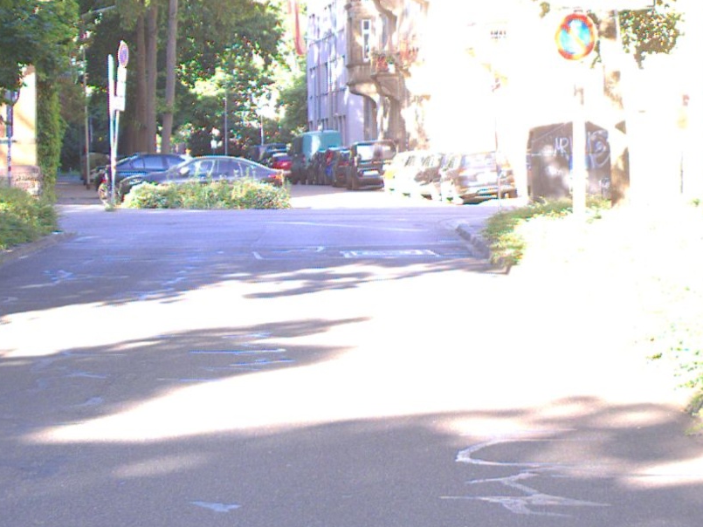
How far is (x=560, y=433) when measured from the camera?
16725mm

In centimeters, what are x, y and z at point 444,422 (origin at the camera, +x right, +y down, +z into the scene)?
(54, 91, 1722)

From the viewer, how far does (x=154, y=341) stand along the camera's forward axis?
24.6m

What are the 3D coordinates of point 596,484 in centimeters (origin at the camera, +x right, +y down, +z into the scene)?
(115, 104, 1410)

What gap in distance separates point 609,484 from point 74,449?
303cm

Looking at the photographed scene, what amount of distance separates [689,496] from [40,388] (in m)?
7.16

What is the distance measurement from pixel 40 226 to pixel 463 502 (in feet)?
111

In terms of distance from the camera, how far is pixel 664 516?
1293cm

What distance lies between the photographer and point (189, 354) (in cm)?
2308

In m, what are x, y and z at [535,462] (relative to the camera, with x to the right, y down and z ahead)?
(0.93, 0.99, 15.06)

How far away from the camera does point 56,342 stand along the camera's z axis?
2492 cm

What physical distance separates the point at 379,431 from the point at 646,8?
63.8 feet

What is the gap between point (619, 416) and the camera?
1758 centimetres

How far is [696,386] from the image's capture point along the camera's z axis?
62.1ft

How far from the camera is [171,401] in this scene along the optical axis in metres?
18.8

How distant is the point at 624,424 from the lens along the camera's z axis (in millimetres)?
17074

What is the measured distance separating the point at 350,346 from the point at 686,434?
7.81m
